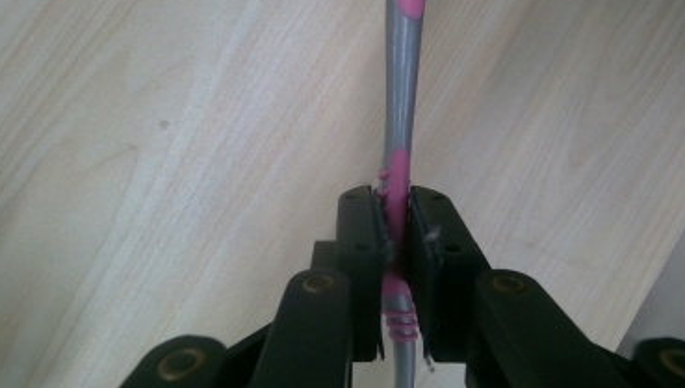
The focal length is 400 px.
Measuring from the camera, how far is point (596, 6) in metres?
0.188

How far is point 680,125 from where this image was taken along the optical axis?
0.198 m

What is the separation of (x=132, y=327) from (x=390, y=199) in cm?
12.8

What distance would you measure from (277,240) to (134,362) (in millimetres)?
75

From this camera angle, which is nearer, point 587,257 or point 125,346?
point 125,346

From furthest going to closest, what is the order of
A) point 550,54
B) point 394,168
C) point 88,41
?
1. point 550,54
2. point 88,41
3. point 394,168

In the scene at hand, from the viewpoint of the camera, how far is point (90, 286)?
6.25 inches

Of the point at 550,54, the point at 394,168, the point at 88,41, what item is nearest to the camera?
the point at 394,168

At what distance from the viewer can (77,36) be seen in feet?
0.506

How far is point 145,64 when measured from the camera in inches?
6.23

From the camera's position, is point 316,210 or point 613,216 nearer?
point 316,210

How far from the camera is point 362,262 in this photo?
7.6cm

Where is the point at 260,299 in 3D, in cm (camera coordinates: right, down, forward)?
(-3.4, 4.4, 16.9)

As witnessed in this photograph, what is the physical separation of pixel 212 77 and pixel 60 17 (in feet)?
0.193

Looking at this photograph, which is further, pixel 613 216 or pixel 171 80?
pixel 613 216

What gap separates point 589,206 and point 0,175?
0.252m

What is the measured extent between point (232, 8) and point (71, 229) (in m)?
0.108

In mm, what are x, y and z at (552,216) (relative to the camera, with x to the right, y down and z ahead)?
(100, 11, 188)

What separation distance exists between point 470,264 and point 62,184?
155mm

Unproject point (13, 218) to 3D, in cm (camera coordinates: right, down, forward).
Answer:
(-12.4, 0.9, 15.4)

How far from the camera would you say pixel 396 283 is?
0.096 m

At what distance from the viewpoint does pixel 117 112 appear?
6.20 inches

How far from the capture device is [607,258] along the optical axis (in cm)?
19.4
